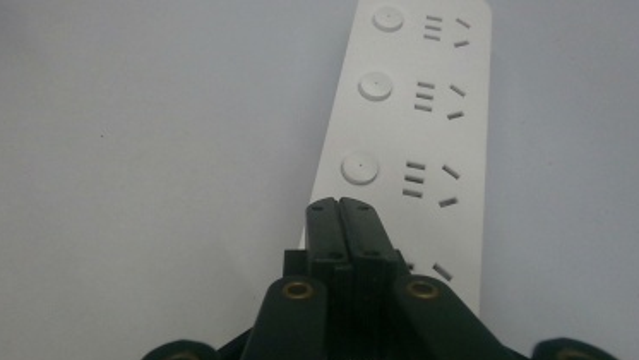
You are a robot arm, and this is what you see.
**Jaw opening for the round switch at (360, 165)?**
about 0.014 metres

